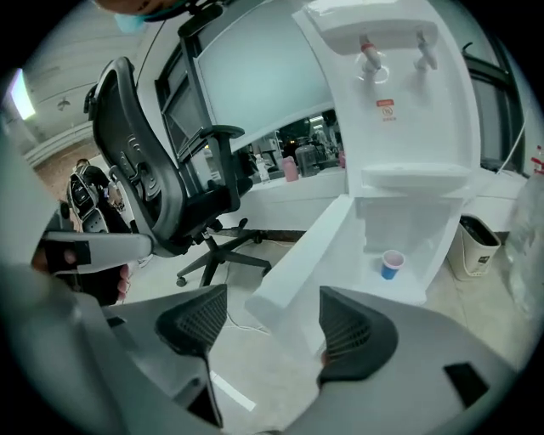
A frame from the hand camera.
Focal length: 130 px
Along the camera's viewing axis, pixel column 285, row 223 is 77.7 cm out.
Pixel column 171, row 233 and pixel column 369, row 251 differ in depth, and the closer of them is pixel column 171, row 233.
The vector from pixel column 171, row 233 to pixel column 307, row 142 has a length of 76.3 cm.
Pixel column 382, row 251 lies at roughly 41.2 cm from the camera.
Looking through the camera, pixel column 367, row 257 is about 43.1 cm away.
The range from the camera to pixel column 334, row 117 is 64.6 cm.
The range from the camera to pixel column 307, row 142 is 63.9 cm.
